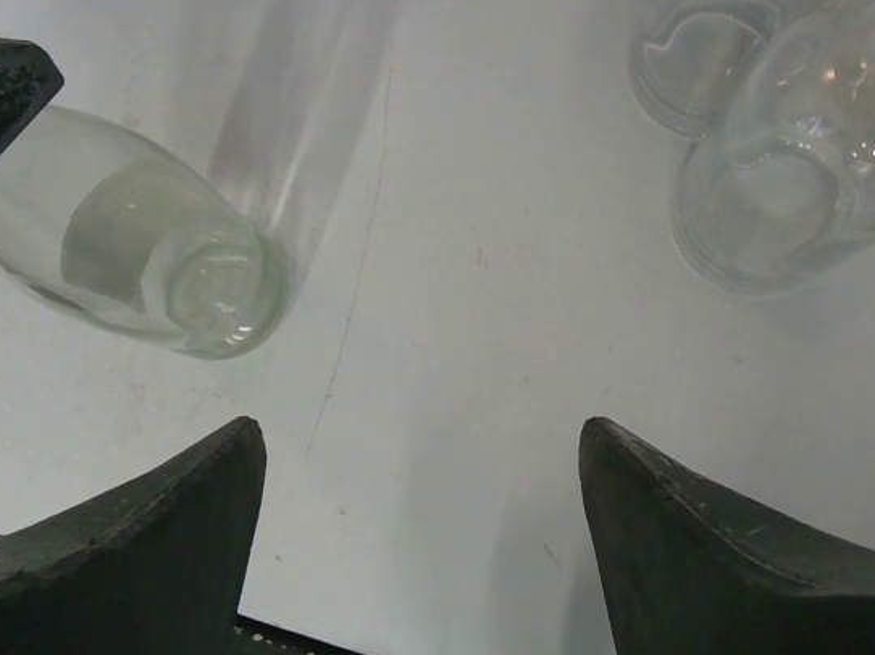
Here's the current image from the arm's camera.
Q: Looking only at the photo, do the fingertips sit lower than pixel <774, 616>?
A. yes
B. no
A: B
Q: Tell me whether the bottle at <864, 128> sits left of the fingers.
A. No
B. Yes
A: A
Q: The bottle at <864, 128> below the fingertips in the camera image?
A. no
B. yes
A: A
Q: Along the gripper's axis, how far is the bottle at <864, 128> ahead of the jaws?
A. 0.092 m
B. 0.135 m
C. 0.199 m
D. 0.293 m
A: B
